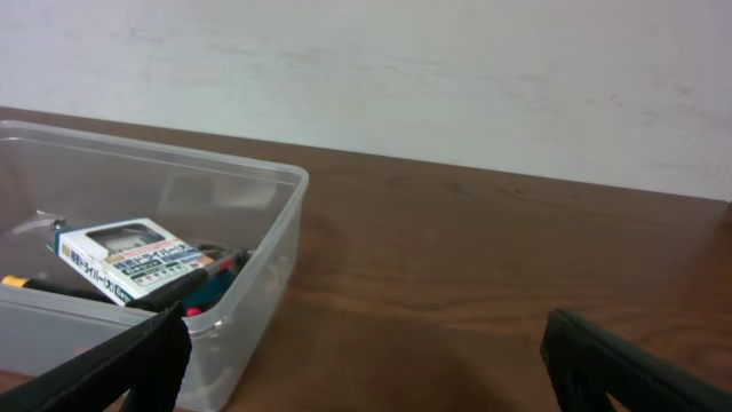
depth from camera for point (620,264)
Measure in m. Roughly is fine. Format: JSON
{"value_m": 0.42}

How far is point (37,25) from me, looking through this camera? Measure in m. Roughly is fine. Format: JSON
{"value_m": 0.57}

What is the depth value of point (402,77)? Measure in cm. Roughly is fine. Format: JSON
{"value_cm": 54}

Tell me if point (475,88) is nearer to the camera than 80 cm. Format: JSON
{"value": true}

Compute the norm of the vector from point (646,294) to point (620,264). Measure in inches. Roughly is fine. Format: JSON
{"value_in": 2}

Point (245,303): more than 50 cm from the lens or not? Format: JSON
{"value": false}

